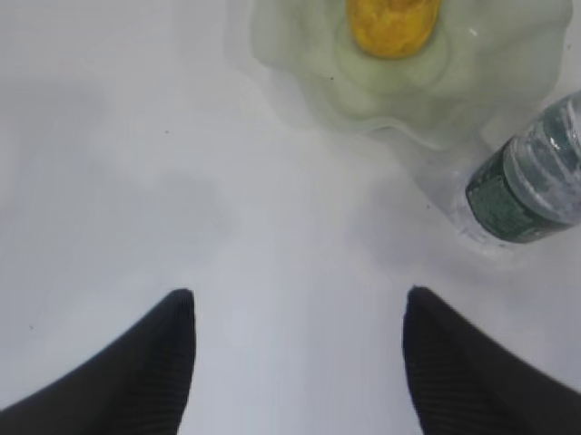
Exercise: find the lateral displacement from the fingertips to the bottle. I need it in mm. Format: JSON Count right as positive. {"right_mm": 117}
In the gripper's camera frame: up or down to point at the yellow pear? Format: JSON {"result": "up"}
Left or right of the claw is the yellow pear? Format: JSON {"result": "right"}
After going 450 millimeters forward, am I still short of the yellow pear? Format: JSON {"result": false}
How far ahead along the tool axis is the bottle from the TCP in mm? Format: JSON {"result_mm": 118}
